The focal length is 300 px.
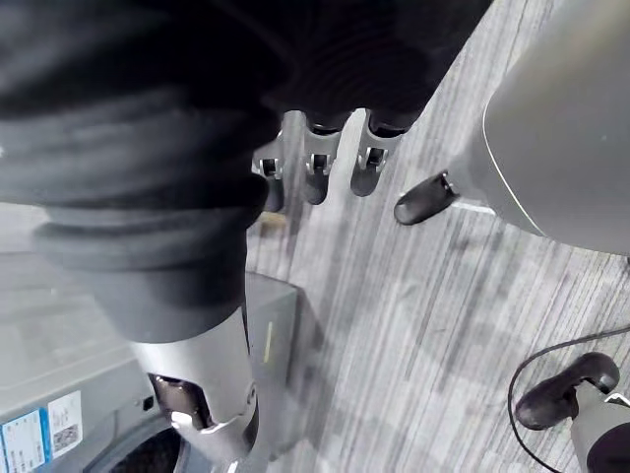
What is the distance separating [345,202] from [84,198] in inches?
25.71

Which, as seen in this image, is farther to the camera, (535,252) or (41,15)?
(535,252)

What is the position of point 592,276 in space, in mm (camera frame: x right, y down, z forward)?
(501, 50, 522)

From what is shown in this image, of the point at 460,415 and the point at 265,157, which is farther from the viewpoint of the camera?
the point at 460,415

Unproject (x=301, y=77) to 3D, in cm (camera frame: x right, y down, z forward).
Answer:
(-0.1, -3.5, 6.1)

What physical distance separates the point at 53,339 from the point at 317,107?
1.519 feet

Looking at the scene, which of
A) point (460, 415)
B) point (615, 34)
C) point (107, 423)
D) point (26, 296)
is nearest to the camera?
point (615, 34)

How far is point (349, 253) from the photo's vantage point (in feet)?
2.247

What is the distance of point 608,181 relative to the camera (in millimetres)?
118

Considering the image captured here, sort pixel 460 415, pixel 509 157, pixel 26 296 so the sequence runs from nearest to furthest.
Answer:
pixel 509 157 → pixel 26 296 → pixel 460 415

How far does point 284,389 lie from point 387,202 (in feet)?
1.741

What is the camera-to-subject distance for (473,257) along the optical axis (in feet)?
1.937

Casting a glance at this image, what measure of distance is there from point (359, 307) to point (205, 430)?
2.073ft

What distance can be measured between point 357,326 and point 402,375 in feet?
0.459

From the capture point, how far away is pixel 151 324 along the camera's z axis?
0.189ft

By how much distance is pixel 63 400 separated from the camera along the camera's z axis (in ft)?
0.940

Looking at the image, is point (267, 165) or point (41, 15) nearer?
point (41, 15)

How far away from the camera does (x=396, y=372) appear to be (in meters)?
0.664

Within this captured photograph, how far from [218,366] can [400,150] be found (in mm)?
636

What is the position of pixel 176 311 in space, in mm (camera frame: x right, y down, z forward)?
(-25, 12, 57)

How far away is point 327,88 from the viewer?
0.227 feet

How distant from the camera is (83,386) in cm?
30.9

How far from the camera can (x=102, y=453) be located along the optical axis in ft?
1.006
